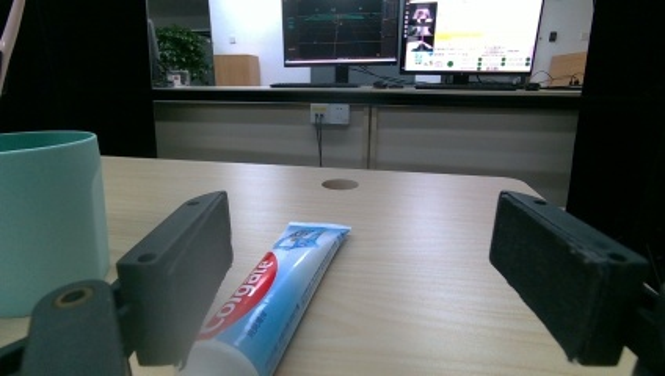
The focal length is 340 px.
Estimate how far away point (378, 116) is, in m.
1.487
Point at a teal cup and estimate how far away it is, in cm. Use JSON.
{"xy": [54, 232], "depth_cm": 19.8}
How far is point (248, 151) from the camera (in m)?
1.627
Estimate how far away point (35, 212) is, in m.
0.188
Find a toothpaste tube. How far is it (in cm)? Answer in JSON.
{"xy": [245, 334], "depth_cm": 14.4}
